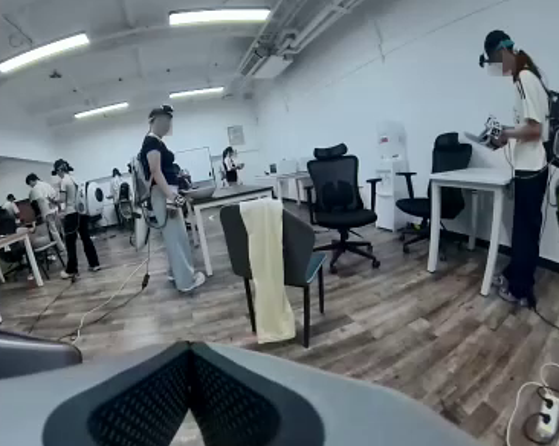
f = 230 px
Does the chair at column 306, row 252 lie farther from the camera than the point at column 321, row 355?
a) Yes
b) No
b
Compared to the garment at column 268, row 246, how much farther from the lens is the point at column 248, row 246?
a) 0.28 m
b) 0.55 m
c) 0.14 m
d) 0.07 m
c
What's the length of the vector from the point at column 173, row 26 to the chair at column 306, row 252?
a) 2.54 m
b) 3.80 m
b
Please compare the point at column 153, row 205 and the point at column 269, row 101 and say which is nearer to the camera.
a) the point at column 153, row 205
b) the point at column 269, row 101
a
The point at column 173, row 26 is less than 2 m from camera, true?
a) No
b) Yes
a
